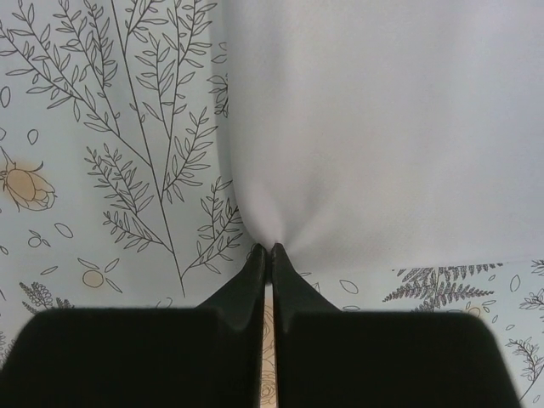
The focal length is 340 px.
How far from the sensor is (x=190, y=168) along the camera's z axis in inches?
5.35

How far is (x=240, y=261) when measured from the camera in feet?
0.505

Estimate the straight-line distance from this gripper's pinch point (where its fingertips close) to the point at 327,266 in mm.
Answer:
29

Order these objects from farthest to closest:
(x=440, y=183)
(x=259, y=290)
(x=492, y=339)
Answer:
(x=440, y=183)
(x=259, y=290)
(x=492, y=339)

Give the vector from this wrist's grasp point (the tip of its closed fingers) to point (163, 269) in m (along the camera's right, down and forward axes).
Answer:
(-0.048, 0.009, 0.002)

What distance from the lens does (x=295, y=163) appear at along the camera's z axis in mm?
136

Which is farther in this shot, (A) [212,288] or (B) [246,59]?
(A) [212,288]

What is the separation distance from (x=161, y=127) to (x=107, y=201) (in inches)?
1.53

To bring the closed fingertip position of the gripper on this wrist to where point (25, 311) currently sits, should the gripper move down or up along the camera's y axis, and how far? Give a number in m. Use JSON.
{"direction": "down", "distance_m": 0.029}

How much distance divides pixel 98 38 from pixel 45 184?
0.060 metres

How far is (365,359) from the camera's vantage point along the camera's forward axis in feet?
0.100

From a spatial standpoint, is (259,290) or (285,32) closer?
(259,290)

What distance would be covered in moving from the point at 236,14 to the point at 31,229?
11.9 centimetres

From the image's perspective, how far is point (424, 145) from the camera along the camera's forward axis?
136 millimetres

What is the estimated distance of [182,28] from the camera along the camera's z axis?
11.7cm

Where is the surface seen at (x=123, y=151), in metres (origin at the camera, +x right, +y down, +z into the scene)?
(-0.058, -0.022, 0.131)

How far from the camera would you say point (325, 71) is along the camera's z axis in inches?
4.91

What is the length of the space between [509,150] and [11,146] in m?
0.199

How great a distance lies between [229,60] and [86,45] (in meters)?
0.050

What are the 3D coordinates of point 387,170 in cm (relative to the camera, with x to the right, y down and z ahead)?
(4.8, -1.6, 13.9)

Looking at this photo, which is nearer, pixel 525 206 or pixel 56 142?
pixel 56 142

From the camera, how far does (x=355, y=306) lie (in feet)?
0.559

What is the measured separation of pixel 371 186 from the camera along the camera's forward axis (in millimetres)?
141

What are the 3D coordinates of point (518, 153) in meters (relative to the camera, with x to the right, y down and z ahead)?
(0.104, -0.023, 0.139)

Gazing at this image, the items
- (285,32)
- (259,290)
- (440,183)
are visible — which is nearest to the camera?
(259,290)

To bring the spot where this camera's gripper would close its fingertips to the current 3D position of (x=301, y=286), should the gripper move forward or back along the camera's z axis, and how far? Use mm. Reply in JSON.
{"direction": "back", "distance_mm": 54}

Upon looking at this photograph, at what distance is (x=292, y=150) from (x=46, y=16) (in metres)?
0.097
